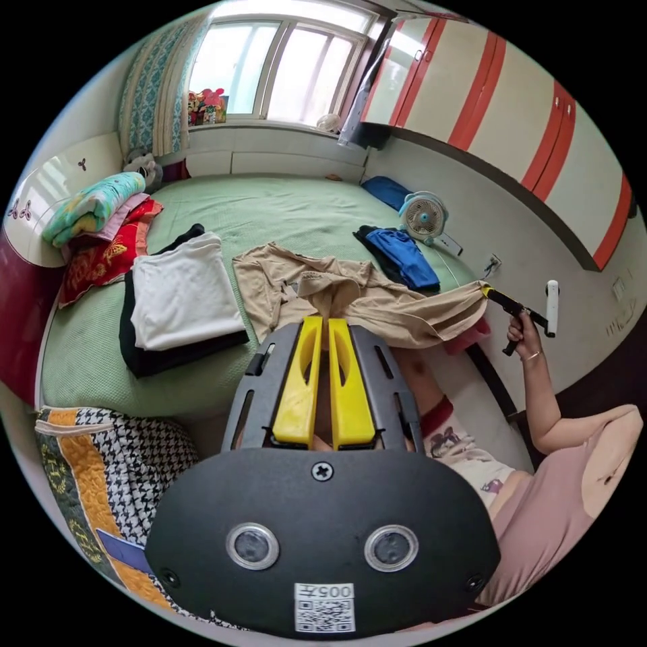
- Next: point x=412, y=207 or point x=266, y=306, which is closer to the camera? Use a full sentence.
- Of point x=412, y=207 and point x=266, y=306, the lower depth value goes to point x=266, y=306.
- how far away is point x=257, y=172 from the camera in this shot
Use a full sentence.
- The camera is separated from point x=257, y=172 by 1300 mm.
- point x=471, y=225 or point x=207, y=225 nearer to camera
Use a full sentence.
- From the camera's viewpoint, the closer of point x=471, y=225 and point x=207, y=225 is point x=207, y=225.
- How far into the scene is point x=185, y=444, counting from the camera? Use a full sentence.
- Measured from the camera, point x=185, y=444 is 461 mm away.
- How far back from the lens is point x=276, y=228? Use a full sentence.
- The camera depth at point x=276, y=228 is 756 mm.
- how far point x=412, y=207 from point x=276, y=228
Use a full sentence.
- Point x=412, y=207 and point x=276, y=228 are 843 mm apart.
- I want to know how far point x=185, y=444 is from point x=471, y=225. Use a full sentence.
- Between point x=185, y=444 and point x=471, y=225, the distance is 2091 mm.
